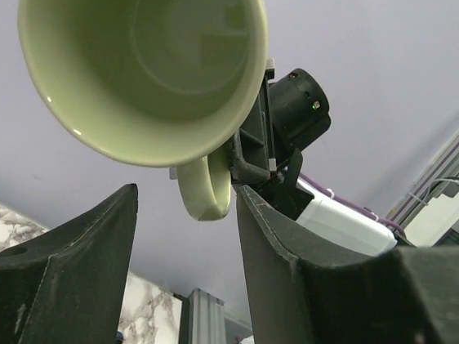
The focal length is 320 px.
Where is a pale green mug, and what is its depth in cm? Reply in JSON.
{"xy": [145, 43], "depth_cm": 16.3}
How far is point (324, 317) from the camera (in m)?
0.052
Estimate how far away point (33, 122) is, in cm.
72.2
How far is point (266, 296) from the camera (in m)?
0.081
